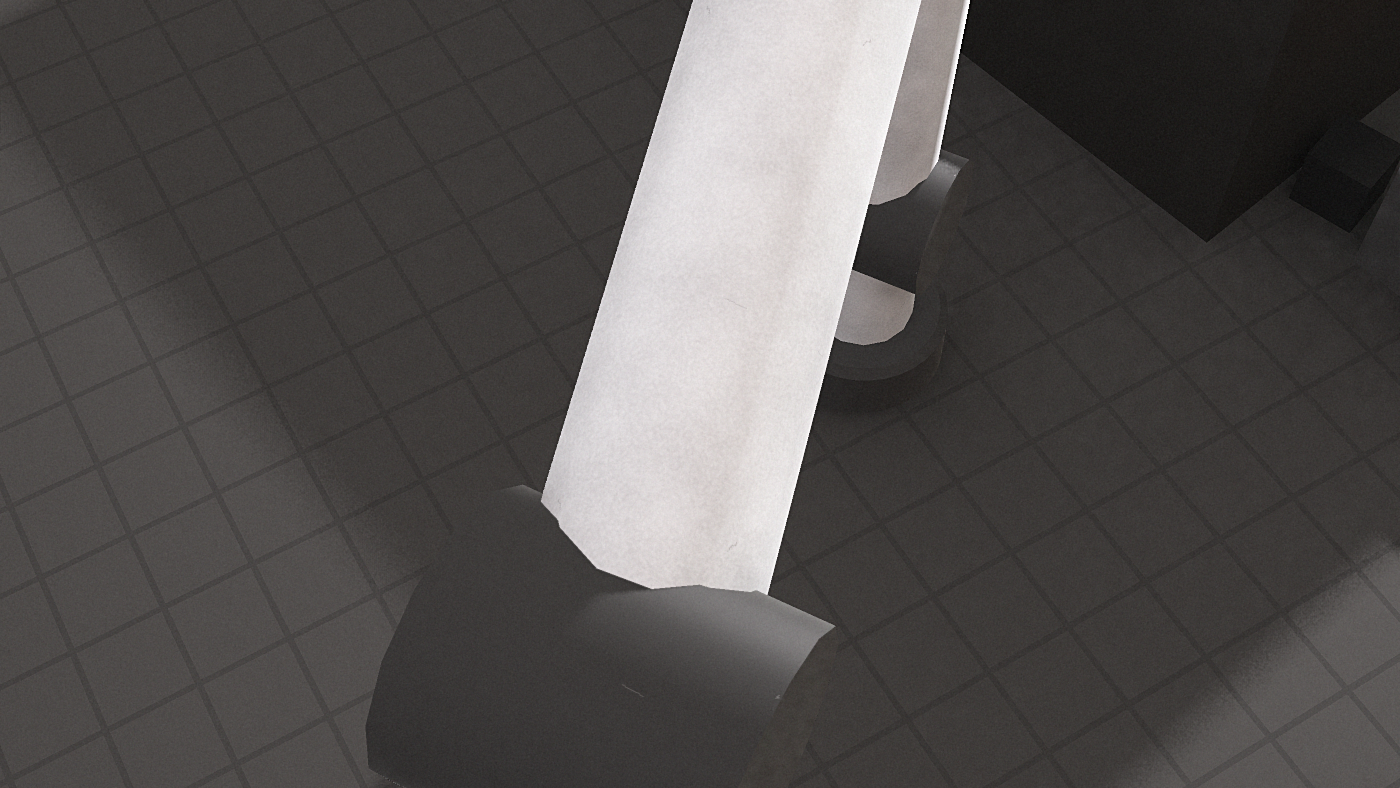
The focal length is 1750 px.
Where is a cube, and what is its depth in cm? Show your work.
Position in the image: (1346, 172)
Opposite edges: (1321, 215), (1371, 128)
Apparent span = sqrt((1371 - 1321)^2 + (215 - 128)^2) = 100 px
True span ≈ 4.8 cm
Depth = focal length * true span / apparent span = 1750 * 4.8 / 100 = 84.0 cm
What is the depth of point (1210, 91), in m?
0.80
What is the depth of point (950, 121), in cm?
90.6
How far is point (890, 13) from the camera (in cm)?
35.4
